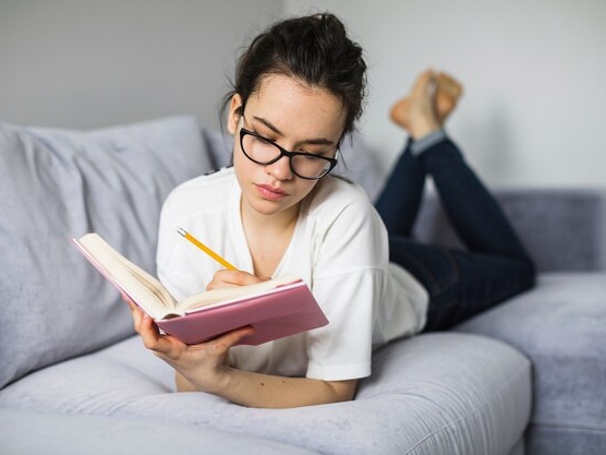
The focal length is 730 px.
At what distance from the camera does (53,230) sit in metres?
1.49

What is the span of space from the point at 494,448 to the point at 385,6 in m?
2.25

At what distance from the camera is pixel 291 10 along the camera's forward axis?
3.22m

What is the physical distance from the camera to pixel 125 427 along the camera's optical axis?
3.09ft

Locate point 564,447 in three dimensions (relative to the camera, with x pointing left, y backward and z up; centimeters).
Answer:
(-60, -167, -50)

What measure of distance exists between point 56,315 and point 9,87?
76 centimetres

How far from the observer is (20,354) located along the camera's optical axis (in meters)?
1.35

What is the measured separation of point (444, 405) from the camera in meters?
1.28

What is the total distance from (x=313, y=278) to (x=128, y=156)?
79cm

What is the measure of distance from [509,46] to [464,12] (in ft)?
0.77

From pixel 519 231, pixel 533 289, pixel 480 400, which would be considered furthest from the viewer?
pixel 519 231

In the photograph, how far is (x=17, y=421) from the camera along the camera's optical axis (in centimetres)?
95

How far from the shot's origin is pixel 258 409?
1152 millimetres

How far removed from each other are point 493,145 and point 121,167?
1.78 metres

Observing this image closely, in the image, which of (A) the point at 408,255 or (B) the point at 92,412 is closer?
(B) the point at 92,412

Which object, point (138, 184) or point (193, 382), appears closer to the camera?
point (193, 382)

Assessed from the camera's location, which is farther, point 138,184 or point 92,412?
point 138,184

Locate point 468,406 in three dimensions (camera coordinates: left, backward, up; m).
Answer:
(-0.30, -1.33, -0.33)

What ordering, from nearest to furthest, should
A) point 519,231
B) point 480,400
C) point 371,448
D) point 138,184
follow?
point 371,448 < point 480,400 < point 138,184 < point 519,231

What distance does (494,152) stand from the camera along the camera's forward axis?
10.0 feet

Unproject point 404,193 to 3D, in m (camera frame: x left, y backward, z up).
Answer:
(-0.32, -2.31, 0.11)

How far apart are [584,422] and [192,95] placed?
5.65ft

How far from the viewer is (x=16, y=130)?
1544 mm
